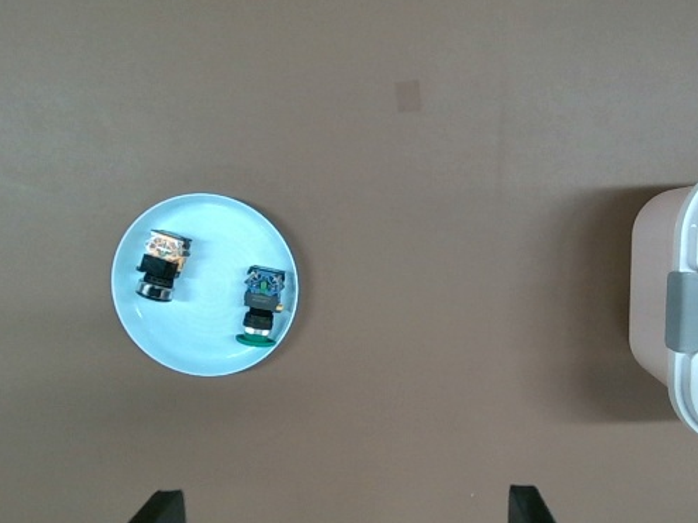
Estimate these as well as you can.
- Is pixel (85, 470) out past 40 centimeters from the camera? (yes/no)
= Yes.
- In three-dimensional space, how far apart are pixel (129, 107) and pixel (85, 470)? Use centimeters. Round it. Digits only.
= 39
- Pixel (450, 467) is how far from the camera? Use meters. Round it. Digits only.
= 0.58
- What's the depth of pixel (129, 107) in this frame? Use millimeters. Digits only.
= 561
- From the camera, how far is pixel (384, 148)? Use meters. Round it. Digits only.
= 0.56
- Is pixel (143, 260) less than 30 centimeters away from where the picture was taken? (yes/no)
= No.
